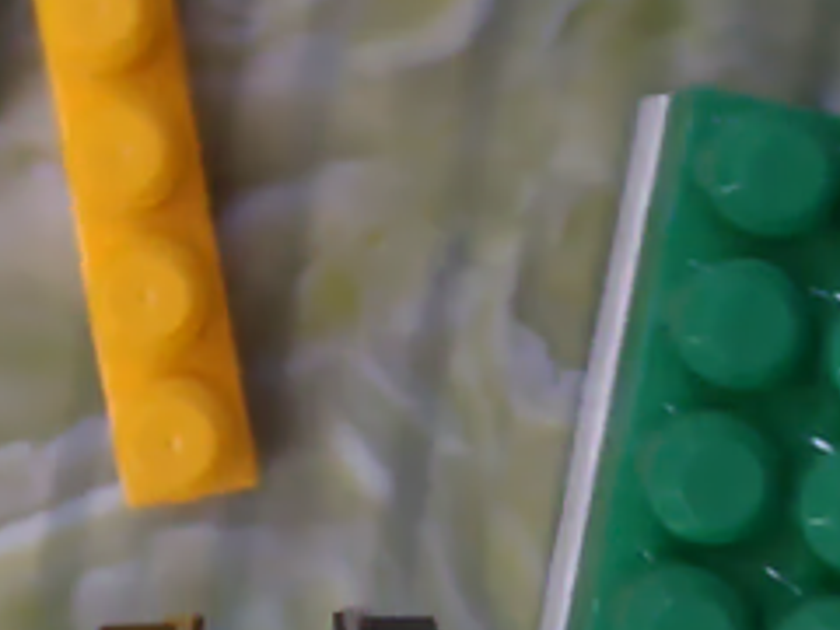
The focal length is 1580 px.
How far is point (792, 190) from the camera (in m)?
0.319
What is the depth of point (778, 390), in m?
0.326
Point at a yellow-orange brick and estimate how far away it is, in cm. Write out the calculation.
Position in the image: (187, 453)
Endpoints: (79, 237), (207, 214)
Size in pixels = √((207 - 79)² + (237 - 214)²) = 130 px
Real size ≈ 2.9 cm
Distance from the camera = focal length · real size / size in pixels = 1580 · 2.9 / 130 = 35.2 cm
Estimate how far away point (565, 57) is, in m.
0.383
